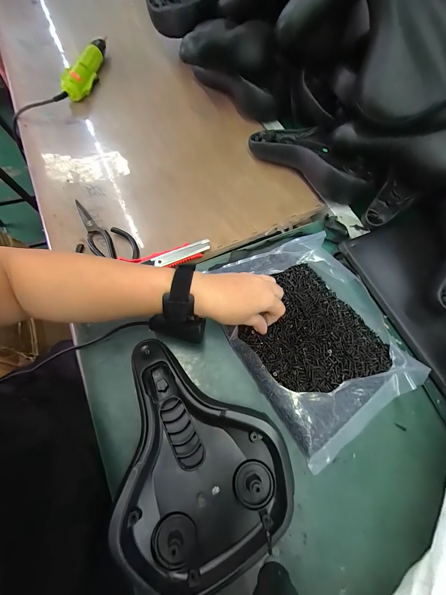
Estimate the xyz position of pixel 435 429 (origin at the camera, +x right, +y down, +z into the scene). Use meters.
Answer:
(0.287, 0.179, 0.345)

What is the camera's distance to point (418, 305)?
15.82 inches

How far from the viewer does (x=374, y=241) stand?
1.465 feet

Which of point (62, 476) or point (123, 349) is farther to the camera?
point (123, 349)

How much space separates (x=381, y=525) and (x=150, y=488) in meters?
0.28

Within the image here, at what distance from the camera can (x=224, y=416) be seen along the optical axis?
0.28 metres

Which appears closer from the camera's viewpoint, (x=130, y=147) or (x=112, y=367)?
(x=112, y=367)

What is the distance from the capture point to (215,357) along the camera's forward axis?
1.229ft

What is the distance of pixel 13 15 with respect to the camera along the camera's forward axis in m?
0.61

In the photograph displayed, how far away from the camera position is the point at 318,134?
1.703ft

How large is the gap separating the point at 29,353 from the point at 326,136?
2.424 ft

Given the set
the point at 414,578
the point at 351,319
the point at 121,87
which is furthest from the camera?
the point at 121,87

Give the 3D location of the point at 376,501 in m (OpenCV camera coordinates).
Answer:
(0.189, 0.251, 0.314)

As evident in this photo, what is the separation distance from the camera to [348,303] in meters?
0.42

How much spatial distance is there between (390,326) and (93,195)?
56.7 cm

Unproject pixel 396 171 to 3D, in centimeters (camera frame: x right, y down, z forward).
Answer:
(32.2, -23.3, 47.2)

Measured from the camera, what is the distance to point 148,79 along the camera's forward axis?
2.375 ft

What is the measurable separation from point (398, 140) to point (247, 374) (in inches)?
18.86

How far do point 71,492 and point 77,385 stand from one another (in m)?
0.14

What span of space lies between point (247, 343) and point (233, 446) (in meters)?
0.13

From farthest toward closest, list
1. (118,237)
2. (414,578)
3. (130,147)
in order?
(130,147)
(118,237)
(414,578)

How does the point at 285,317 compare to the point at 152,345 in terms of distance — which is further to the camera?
the point at 285,317

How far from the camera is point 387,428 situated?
1.152ft
